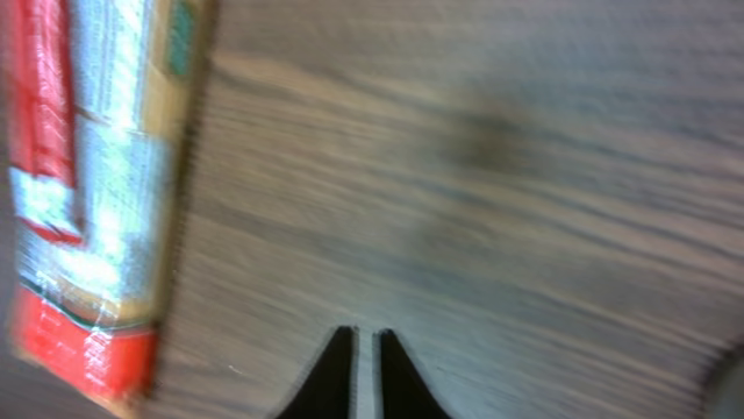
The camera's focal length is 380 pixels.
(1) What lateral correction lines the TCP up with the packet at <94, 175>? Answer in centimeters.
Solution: Roughly 12.1 cm left for the packet at <94, 175>.
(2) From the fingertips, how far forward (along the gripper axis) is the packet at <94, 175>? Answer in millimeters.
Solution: 83 mm ahead.
